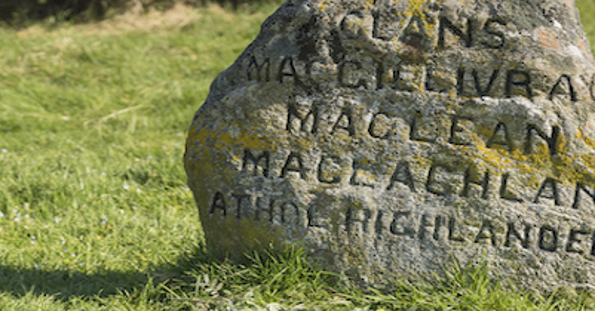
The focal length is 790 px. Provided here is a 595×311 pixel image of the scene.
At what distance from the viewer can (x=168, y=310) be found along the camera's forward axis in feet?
10.3

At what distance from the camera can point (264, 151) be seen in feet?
10.3

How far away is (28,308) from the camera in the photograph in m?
3.24

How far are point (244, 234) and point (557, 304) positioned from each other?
1.21 metres

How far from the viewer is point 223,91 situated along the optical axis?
3226 mm

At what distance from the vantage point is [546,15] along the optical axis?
301cm

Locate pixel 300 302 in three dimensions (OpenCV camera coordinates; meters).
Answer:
(0.01, 0.57, 3.10)

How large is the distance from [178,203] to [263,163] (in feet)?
4.67

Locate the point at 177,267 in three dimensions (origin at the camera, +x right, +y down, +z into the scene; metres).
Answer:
(-0.54, 0.50, 3.50)

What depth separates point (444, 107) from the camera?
3.06 metres

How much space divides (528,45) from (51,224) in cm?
254

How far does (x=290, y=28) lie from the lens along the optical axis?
10.4ft

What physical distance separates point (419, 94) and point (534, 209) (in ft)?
1.96

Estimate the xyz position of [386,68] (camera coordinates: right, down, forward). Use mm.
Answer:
(335, -333, 3084)

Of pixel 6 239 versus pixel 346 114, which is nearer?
pixel 346 114

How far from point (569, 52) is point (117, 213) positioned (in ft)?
7.89

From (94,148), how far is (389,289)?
8.88 ft

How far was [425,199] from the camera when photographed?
3.11m

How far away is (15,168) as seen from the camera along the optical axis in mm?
4708

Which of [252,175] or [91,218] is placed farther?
[91,218]

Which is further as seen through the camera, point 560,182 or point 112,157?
point 112,157

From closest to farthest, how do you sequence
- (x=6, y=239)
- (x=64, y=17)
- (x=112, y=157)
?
(x=6, y=239), (x=112, y=157), (x=64, y=17)

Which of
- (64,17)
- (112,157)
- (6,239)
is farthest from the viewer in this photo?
(64,17)
